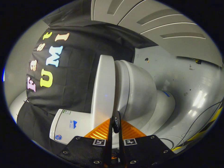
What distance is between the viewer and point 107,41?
976mm

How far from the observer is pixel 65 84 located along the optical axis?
41.62 inches

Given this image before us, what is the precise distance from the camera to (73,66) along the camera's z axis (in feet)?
3.307

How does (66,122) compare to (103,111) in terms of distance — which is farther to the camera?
(66,122)

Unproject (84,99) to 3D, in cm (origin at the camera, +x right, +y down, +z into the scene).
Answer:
(-46.5, 28.3, 116.6)

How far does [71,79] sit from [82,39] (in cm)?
74.0

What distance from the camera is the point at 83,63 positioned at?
102.0 cm

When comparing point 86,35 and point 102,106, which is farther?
point 86,35

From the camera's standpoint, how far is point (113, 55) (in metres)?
1.059

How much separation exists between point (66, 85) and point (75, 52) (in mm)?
615

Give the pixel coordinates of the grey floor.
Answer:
(189, 93)

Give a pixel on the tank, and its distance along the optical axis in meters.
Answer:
[69, 126], 0.351 meters

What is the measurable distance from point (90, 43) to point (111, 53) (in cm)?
37.5

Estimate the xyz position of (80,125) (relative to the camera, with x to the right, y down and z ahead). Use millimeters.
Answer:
(-209, 301, 381)

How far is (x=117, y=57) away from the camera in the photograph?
1.075m

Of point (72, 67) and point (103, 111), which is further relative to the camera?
point (72, 67)

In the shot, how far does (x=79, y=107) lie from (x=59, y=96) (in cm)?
41.8

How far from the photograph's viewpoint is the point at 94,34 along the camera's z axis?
0.867 m

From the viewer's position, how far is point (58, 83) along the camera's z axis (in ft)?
3.356
